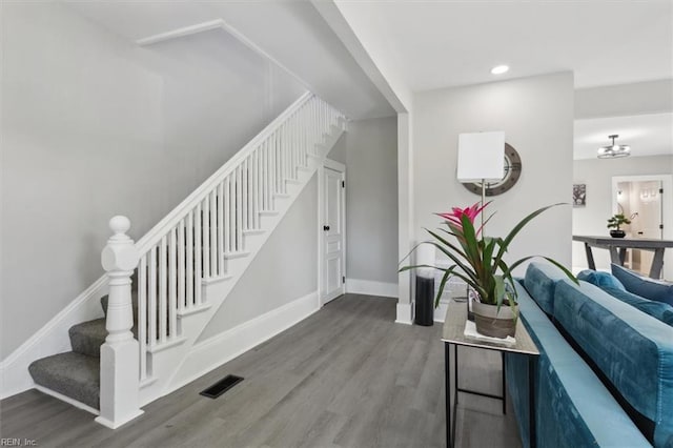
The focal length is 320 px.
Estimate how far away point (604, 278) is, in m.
1.675
